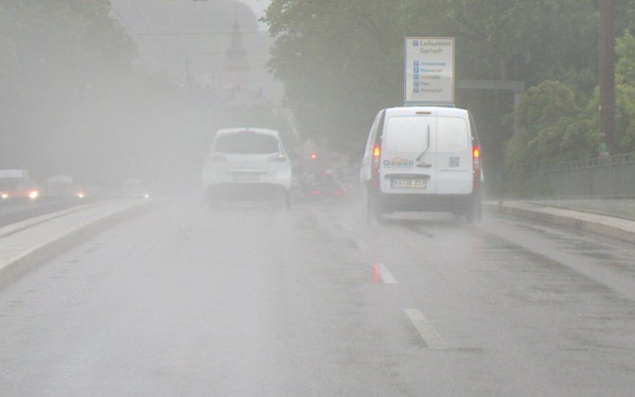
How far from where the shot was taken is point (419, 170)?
36313 mm

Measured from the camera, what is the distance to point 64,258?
23.7 metres

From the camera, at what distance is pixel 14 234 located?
26.6 meters

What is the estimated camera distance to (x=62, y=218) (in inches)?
1145

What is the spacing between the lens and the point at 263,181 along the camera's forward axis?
48.1 m
